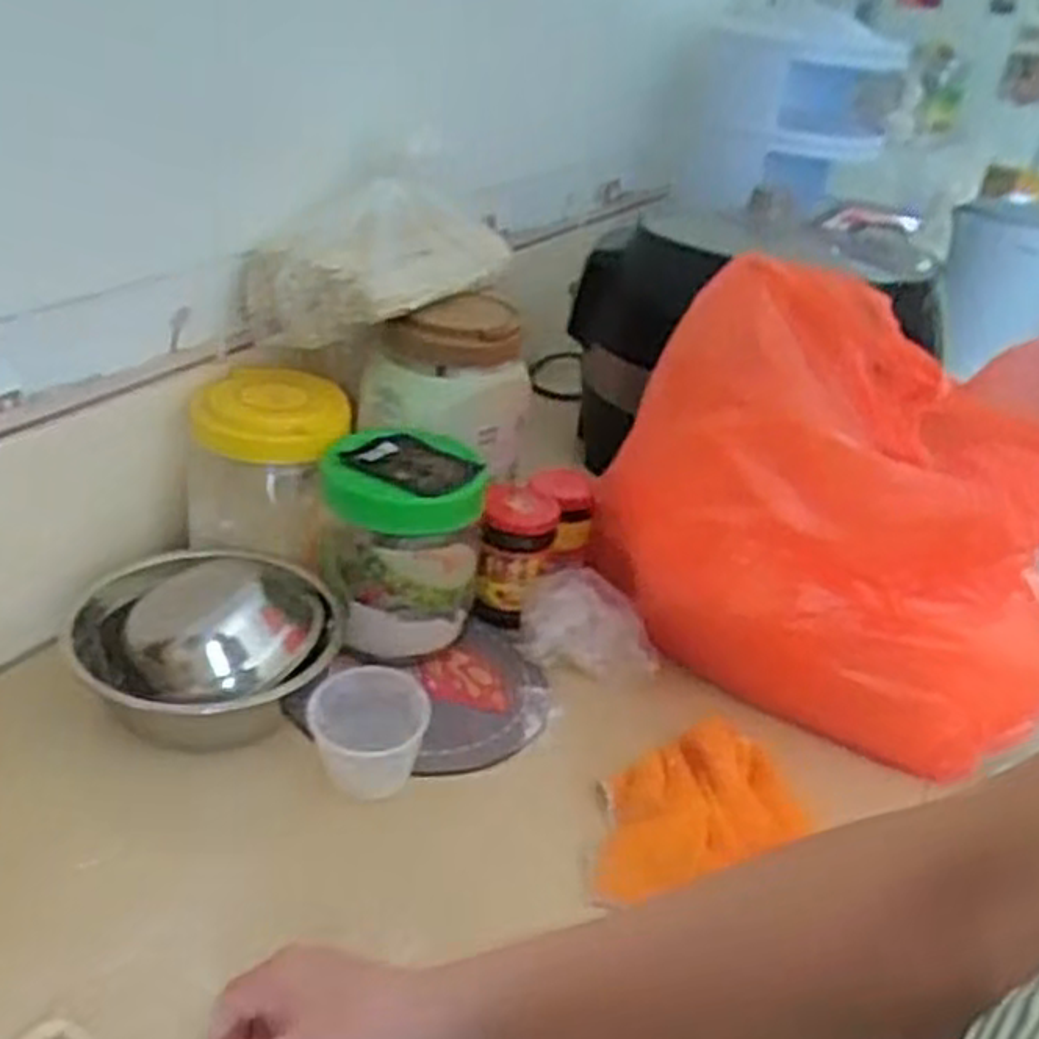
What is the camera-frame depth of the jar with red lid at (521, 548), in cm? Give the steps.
Edges: (527, 486), (497, 626)
Real size across the view ~ 11.6 cm
Apparent size = sqrt((527 - 497)**2 + (626 - 486)**2) = 143 px
Focal length ~ 1090 px
Distance from the camera = focal length * real size / apparent size = 1090 * 11.6 / 143 = 88.4 cm
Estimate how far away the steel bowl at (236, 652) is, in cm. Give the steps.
Edges: (64, 642), (340, 642)
Real size across the view ~ 19.2 cm
Apparent size = 340 - 64 = 276 px
Distance from the camera = focal length * real size / apparent size = 1090 * 19.2 / 276 = 75.8 cm
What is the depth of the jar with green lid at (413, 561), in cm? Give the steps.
Edges: (399, 429), (399, 662)
Real size across the view ~ 17.6 cm
Apparent size = 662 - 429 = 233 px
Distance from the camera = focal length * real size / apparent size = 1090 * 17.6 / 233 = 82.3 cm
